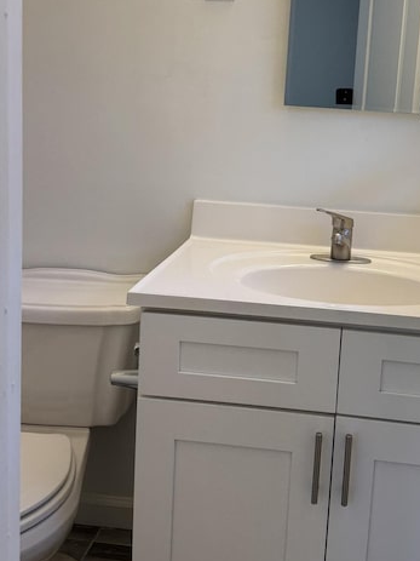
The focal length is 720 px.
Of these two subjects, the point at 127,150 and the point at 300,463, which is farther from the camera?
the point at 127,150

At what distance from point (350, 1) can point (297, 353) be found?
2.73 ft

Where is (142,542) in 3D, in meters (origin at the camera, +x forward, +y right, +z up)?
(1.42, -0.12, -0.48)

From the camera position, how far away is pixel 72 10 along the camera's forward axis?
5.62 ft

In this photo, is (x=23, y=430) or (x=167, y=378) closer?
(x=167, y=378)

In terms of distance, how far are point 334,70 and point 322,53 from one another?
48 mm

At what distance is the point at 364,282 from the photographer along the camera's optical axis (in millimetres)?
1564

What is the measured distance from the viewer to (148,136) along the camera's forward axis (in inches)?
69.2

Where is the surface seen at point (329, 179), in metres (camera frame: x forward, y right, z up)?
(1.71, 0.29, 0.24)

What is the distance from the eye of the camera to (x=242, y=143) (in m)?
1.72

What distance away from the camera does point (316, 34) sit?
161 centimetres

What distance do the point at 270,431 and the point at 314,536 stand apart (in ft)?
0.68

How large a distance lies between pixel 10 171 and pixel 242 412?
2.73 ft

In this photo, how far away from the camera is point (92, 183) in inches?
71.6

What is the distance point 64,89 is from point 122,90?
145 millimetres

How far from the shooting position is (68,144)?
5.92ft

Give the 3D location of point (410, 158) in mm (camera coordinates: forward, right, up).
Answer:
(1656, 477, 290)

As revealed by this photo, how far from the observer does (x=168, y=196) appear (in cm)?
178

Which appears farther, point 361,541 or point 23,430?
point 23,430

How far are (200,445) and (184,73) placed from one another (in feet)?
2.85

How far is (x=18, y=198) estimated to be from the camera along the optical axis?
61 cm
